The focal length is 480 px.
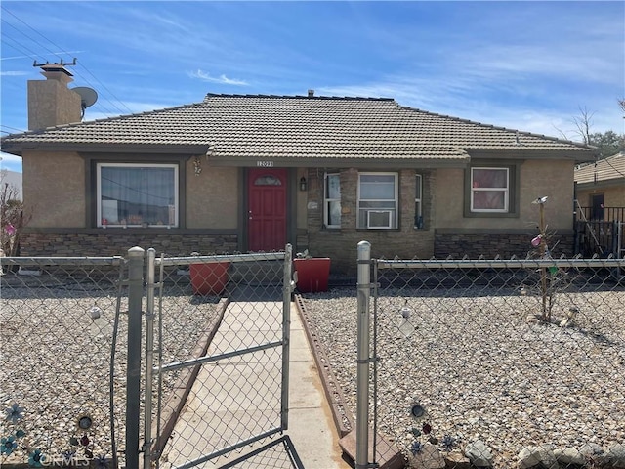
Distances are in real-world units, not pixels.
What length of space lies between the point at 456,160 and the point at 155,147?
7.44 meters

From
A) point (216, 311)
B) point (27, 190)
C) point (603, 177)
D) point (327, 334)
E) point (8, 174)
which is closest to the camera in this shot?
point (327, 334)

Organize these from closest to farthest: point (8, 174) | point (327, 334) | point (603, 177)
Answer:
point (327, 334) → point (603, 177) → point (8, 174)

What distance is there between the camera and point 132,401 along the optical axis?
3039 mm

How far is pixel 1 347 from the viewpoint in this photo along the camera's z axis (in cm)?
579

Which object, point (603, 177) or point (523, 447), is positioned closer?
point (523, 447)

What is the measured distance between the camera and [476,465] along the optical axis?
130 inches

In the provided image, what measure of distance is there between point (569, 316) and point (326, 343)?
3.82 metres

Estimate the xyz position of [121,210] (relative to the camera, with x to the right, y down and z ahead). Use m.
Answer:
(-4.96, -0.62, 12.48)

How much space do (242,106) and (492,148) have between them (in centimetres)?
768

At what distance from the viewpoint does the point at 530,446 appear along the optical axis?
3.52m

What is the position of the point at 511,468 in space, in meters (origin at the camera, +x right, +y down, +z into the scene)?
(1.36, 1.60, 3.28)

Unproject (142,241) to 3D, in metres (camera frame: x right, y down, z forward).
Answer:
(-4.35, 0.19, 12.27)

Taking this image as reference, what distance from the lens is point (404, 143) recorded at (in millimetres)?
12867

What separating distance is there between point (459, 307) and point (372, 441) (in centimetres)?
539

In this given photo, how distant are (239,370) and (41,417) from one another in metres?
2.03

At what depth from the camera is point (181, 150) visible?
1191cm

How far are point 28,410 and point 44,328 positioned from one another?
10.8 ft

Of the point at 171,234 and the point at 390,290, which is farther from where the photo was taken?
the point at 171,234

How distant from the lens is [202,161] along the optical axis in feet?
40.3

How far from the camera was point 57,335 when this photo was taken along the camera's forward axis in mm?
6406

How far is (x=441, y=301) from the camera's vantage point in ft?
29.2

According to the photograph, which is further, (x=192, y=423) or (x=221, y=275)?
(x=221, y=275)
